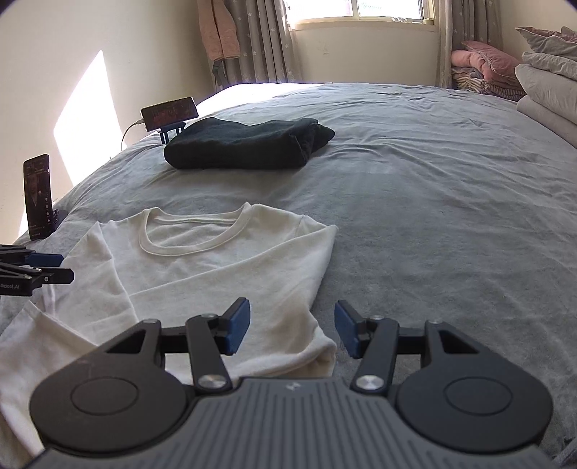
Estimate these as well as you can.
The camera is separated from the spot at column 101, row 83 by 40.0 inches.
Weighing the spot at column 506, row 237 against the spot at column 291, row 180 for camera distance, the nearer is the spot at column 506, row 237.
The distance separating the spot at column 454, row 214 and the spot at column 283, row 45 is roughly 86.4 inches.
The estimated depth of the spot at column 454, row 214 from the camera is 10.3 inches.
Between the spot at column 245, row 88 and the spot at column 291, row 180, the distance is 41.8 inches.
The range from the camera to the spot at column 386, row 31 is 63.7 inches.
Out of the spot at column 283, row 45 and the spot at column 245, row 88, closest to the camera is the spot at column 245, row 88.
